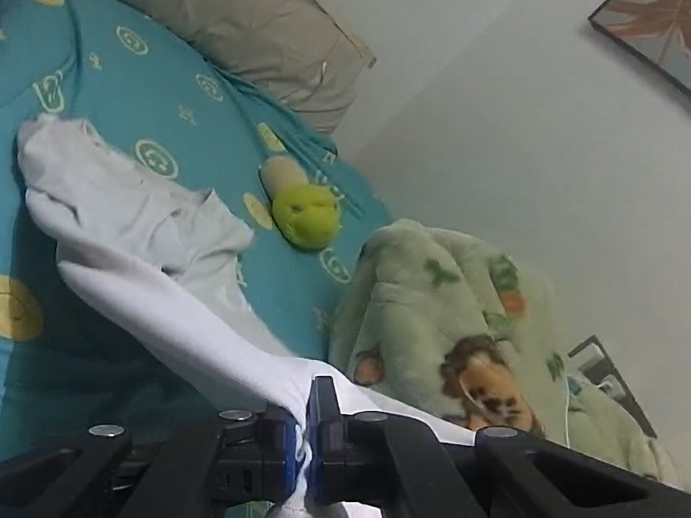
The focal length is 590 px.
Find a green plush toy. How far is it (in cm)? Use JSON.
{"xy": [304, 209], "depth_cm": 98.4}
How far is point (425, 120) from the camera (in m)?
1.70
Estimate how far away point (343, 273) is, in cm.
105.1
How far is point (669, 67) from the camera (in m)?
1.13
